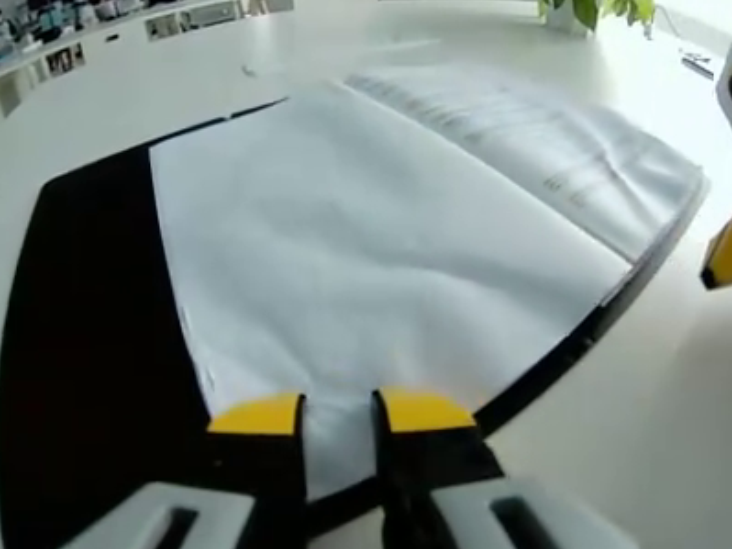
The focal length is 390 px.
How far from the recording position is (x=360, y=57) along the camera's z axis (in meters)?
0.432

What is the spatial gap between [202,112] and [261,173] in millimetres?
156

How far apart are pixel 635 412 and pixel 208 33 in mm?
940

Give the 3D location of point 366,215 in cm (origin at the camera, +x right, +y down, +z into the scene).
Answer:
(0.0, -3.0, 19.5)

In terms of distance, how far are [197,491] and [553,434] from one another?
0.115 metres

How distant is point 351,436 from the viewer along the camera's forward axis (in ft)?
0.393

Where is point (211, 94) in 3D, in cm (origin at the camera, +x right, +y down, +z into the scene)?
(-16.8, -19.3, 36.5)

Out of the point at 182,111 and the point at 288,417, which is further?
the point at 182,111

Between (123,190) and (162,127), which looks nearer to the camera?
(123,190)

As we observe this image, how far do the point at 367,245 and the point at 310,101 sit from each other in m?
0.187

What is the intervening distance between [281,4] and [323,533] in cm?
311.6

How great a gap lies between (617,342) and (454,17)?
2.713 ft

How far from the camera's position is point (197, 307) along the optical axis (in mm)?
159

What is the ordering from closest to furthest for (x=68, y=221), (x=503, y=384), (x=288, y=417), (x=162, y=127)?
(x=288, y=417) → (x=503, y=384) → (x=68, y=221) → (x=162, y=127)

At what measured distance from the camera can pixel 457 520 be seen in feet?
0.185

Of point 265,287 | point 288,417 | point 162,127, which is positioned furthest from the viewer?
point 162,127

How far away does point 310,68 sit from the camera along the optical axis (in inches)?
16.10

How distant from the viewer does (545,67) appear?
1.375 ft

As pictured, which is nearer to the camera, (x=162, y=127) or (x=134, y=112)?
(x=162, y=127)

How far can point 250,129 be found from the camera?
281 mm

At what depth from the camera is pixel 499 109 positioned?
283mm

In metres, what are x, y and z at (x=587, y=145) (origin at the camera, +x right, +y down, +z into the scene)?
(0.164, -0.087, 0.237)

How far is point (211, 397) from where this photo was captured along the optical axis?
0.129 meters
